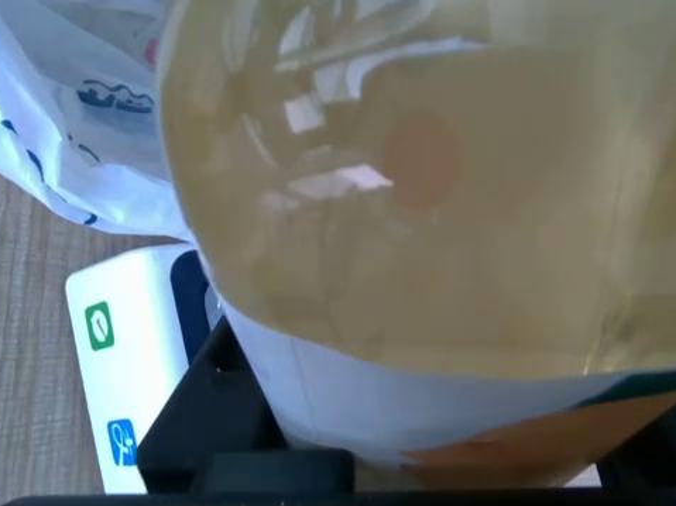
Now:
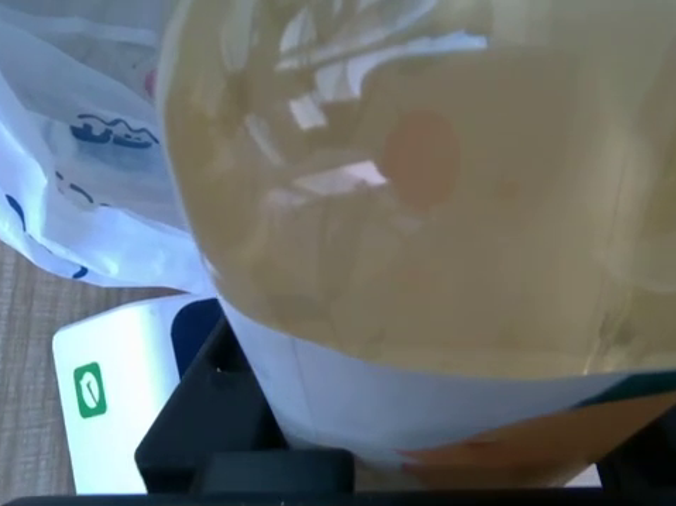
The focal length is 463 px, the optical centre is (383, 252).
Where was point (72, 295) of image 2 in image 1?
[82, 244]
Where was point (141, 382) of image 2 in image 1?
[144, 318]
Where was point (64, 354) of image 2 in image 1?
[75, 296]
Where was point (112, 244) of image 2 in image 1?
[118, 195]
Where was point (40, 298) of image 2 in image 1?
[53, 246]
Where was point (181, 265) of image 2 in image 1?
[178, 216]
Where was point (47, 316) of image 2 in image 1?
[60, 263]
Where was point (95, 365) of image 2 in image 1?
[104, 304]
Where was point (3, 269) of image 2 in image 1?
[20, 220]
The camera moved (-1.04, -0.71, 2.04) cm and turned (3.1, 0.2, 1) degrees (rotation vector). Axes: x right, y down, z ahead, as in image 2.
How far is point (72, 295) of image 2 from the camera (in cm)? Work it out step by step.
Match in image 1: (82, 244)
Lens distortion: small
Corrected for the turn = (82, 244) rotated by (-3.1, -0.2, -1) degrees = (80, 274)
Parallax in y = 274 - 295 = -21 px
Pixels from centre = 274 - 252 = 22 px
Depth = (focal length · move down - pixels from centre · move ahead) / parallax = (463 · (-0.71) - 22 · 2.04) / (-21) = (-328.73 - 44.88) / (-21) = -373.61 / (-21) = 17.8 cm
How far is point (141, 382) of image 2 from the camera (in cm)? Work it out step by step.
Match in image 1: (144, 318)
Lens distortion: small
Corrected for the turn = (144, 318) rotated by (-3.1, -0.2, -1) degrees = (141, 348)
Parallax in y = 348 - 382 = -34 px
Pixels from centre = 348 - 252 = 96 px
Depth = (focal length · move down - pixels from centre · move ahead) / parallax = (463 · (-0.71) - 96 · 2.04) / (-34) = (-328.73 - 195.84) / (-34) = -524.57 / (-34) = 15.4 cm
